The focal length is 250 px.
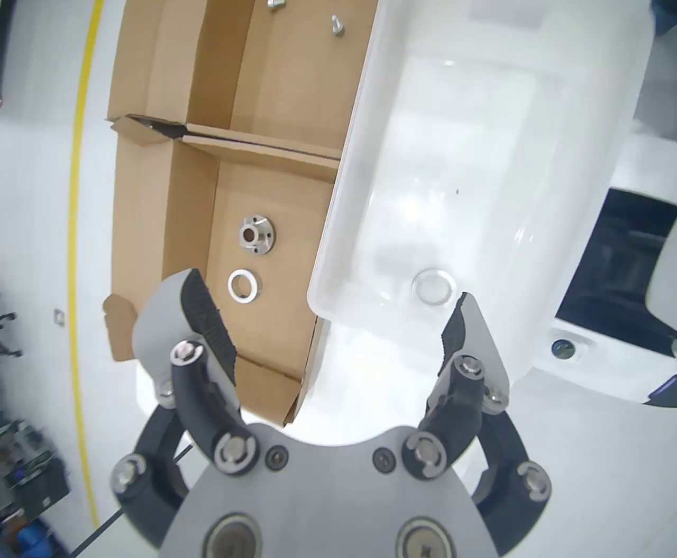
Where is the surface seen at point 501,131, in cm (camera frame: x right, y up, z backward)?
(17.8, 15.6, -25.2)

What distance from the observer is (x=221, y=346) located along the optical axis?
93 millimetres

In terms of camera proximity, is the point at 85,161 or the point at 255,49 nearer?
the point at 255,49

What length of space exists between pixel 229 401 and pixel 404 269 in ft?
0.868

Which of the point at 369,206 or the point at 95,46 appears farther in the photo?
the point at 95,46

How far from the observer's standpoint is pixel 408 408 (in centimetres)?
33.7

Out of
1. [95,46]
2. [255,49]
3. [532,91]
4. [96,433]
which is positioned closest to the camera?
[532,91]

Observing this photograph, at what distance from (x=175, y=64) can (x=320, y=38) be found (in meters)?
0.214

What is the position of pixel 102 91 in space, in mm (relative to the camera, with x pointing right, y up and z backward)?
(-1275, 1068, -1287)

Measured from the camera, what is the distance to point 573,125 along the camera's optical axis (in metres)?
0.231

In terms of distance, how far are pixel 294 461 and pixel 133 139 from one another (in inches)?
21.65

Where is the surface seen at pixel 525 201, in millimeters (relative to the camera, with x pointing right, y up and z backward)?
(205, 85, -256)

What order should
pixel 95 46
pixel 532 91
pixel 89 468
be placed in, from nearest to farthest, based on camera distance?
pixel 532 91, pixel 95 46, pixel 89 468

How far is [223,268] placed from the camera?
15.27 inches

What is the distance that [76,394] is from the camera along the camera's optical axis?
6.171 feet

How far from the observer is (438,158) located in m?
0.273

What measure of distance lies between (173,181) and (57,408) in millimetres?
3045

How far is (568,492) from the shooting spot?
95.0cm

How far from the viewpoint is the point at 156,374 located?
0.249 ft

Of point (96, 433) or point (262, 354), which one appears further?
point (96, 433)

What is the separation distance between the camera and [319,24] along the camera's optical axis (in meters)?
0.284

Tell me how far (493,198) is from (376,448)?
0.960 ft

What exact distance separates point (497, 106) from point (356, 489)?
343mm
